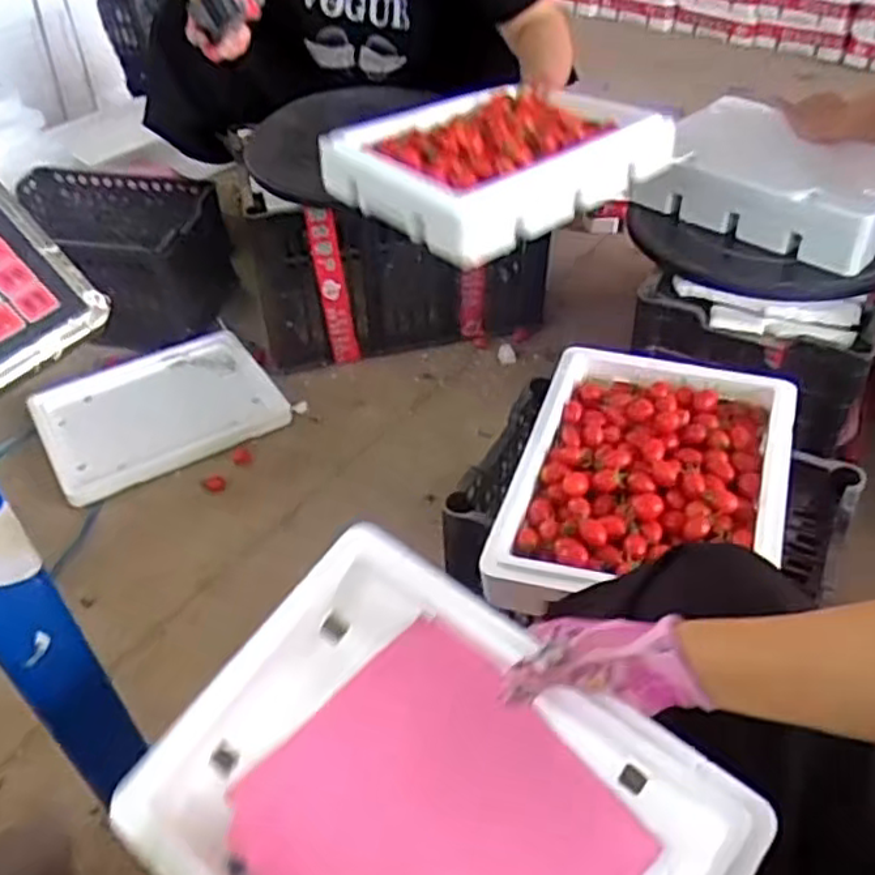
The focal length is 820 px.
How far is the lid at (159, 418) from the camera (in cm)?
130.5
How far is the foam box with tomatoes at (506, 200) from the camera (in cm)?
97.5
